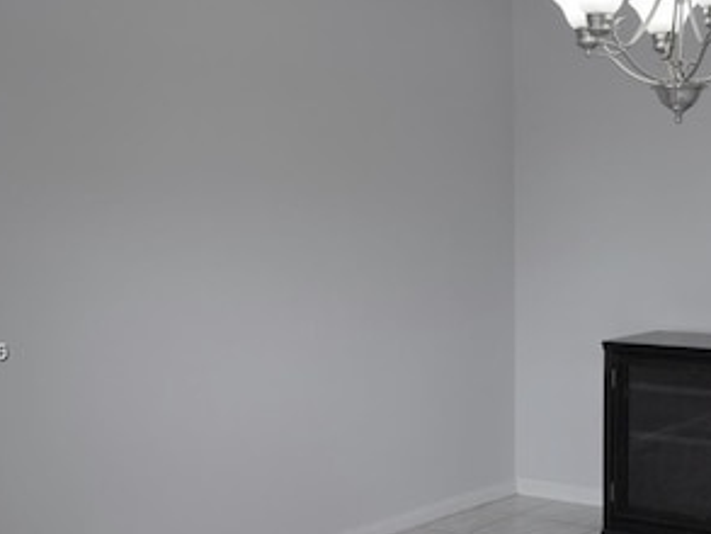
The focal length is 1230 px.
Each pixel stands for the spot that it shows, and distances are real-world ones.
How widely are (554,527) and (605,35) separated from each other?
294 centimetres

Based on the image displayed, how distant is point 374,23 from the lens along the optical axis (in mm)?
4963

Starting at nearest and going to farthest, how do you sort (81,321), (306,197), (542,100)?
(81,321) → (306,197) → (542,100)

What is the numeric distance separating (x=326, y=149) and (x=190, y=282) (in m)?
0.83

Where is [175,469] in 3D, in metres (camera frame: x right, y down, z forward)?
(-0.61, 0.69, 4.25)

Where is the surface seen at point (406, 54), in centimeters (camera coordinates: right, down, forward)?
(21, -87, 512)

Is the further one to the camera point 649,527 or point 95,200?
point 649,527

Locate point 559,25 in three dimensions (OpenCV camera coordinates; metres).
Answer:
(0.90, -1.06, 5.46)

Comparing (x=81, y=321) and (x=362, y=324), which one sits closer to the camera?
(x=81, y=321)

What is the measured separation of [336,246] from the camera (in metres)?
4.81

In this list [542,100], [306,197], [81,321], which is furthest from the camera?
[542,100]

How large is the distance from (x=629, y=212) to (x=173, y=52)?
213 centimetres

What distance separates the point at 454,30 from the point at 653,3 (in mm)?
2556

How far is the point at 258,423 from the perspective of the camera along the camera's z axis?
4517 mm

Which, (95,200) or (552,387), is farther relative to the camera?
(552,387)

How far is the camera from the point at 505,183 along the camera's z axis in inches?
222

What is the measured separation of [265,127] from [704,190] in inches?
72.9

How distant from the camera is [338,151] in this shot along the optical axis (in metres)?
4.81

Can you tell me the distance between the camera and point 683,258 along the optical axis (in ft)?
16.8

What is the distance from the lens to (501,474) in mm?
5680

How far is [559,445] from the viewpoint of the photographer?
558 centimetres

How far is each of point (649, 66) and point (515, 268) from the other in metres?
1.10

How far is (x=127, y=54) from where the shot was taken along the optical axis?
13.4 ft
